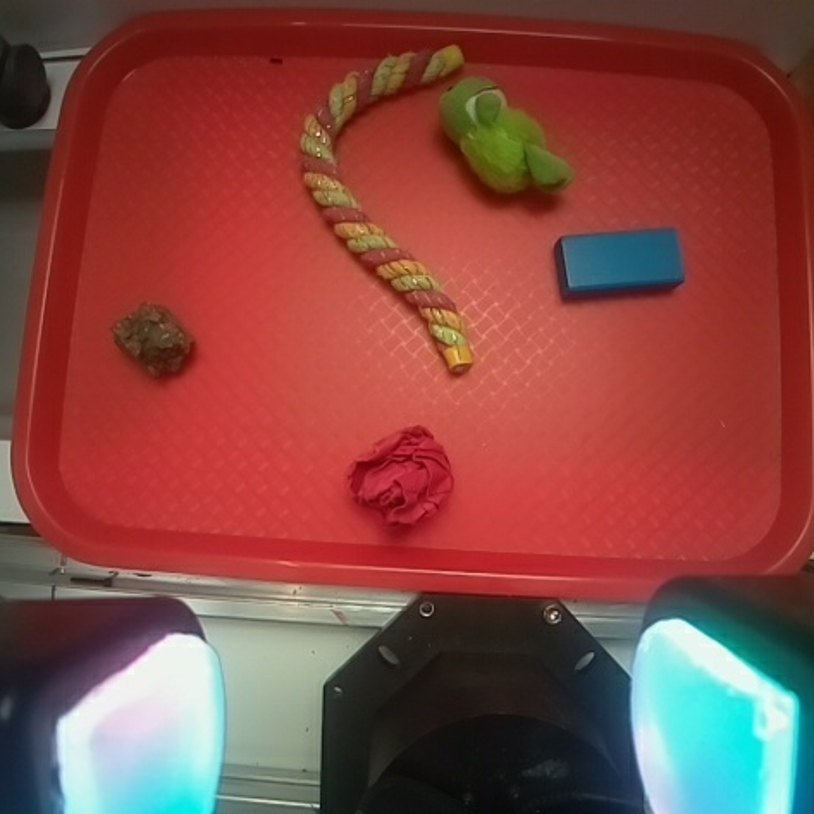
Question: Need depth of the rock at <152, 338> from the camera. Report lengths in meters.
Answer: 0.277 meters or so.

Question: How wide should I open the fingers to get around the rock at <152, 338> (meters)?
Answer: Around 0.038 meters, I'd say.

